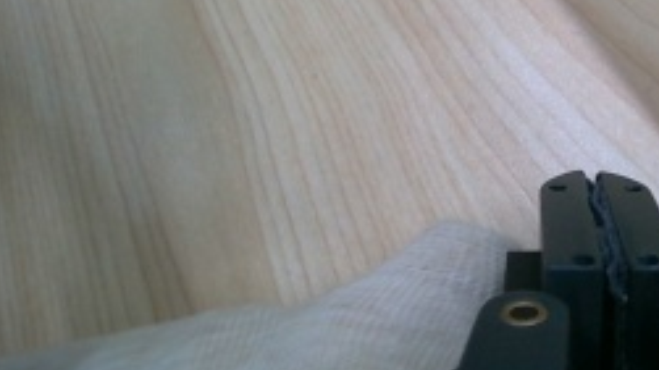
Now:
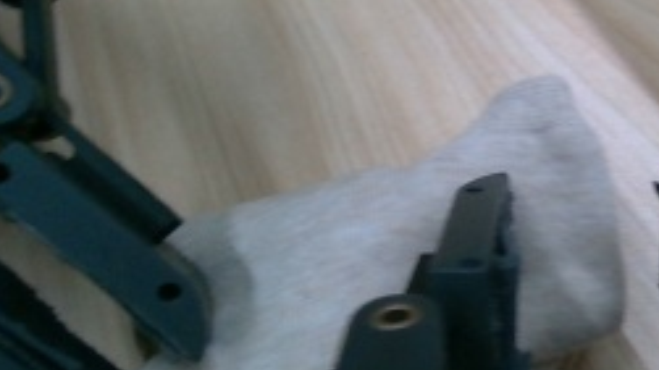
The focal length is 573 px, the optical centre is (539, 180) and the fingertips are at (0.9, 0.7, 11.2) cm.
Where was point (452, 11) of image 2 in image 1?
[425, 25]
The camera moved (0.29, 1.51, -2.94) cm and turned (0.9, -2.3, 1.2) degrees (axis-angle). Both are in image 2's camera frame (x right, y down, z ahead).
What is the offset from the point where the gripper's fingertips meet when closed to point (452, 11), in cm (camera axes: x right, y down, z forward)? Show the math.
Same point in image 1: (425, 25)
Lens distortion: small
Corrected for the turn = (425, 25) rotated by (-0.9, 2.3, -1.2) degrees = (446, 38)
Shift in y = 38 − 11 = 27 px
Pixels from centre = 38 − 180 = -142 px
Depth = (focal length × move down − pixels from centre × move ahead) / shift = (573 × 1.51 − (-142) × (-2.94)) / 27 = (865.23 − 417.48) / 27 = 447.75 / 27 = 16.6 cm
Right of the camera = (x − centre x) × depth / focal length = (452 − 539) × 16.6 / 573 = -2.5 cm
Down from the camera = (y − centre y) × depth / focal length = (11 − 180) × 16.6 / 573 = -4.9 cm
Offset = (right, down, depth) − fingertips = (-2.5, -4.9, 16.6) − (0.9, 0.7, 11.2) = (-3.4, -5.6, 5.4) cm
Between the fingers? no
